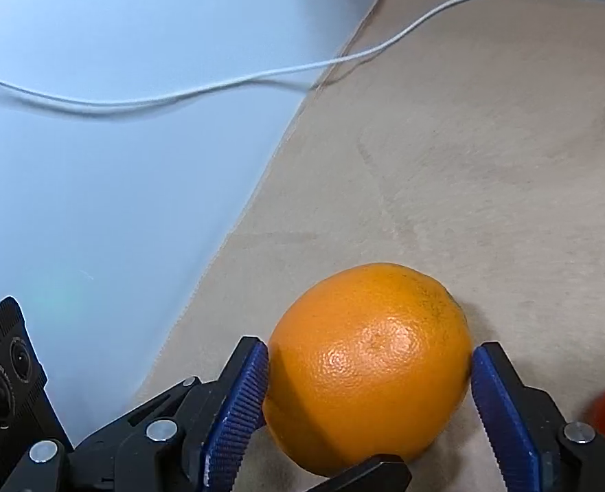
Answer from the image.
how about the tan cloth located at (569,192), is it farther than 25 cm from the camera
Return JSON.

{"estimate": false}

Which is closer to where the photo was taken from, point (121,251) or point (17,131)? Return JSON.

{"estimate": "point (17,131)"}

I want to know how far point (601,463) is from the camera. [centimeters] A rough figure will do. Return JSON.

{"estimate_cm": 5}

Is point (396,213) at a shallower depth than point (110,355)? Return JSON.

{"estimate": true}

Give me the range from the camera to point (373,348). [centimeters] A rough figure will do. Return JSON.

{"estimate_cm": 11}

